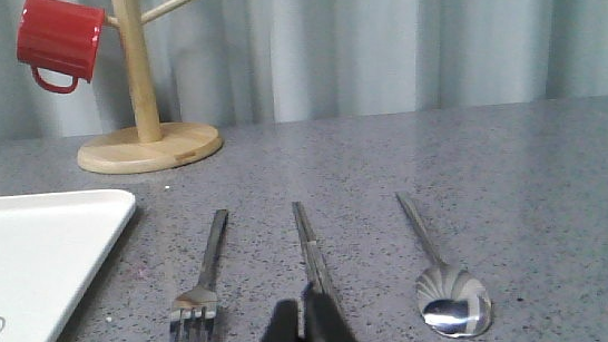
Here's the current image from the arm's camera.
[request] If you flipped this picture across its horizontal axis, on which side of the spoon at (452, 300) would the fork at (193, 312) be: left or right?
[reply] left
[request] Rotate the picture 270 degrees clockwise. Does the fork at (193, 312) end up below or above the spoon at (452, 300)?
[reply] below
